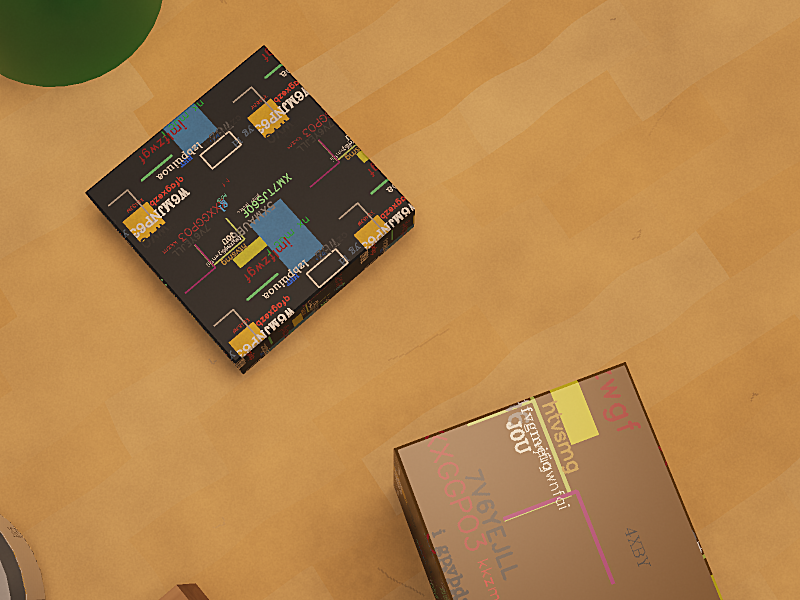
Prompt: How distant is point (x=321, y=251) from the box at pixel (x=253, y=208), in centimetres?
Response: roughly 3.0 cm

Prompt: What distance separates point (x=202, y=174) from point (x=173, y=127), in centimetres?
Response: roughly 2.1 cm

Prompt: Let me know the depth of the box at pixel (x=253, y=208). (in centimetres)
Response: roughly 49.2 cm

